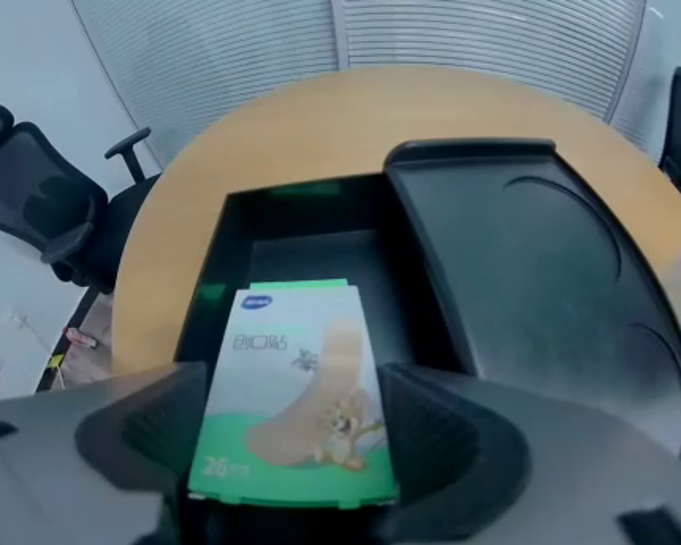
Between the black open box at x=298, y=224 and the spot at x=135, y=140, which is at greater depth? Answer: spot at x=135, y=140
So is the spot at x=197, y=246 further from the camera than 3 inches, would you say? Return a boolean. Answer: True
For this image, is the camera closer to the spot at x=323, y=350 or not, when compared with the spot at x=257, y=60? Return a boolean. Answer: True
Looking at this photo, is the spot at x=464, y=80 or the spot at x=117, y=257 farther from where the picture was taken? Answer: spot at x=117, y=257
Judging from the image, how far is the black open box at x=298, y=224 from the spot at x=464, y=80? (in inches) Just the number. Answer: 24.6
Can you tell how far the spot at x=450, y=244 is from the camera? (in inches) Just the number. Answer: 4.4
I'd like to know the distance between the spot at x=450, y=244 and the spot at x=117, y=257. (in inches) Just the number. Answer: 35.5
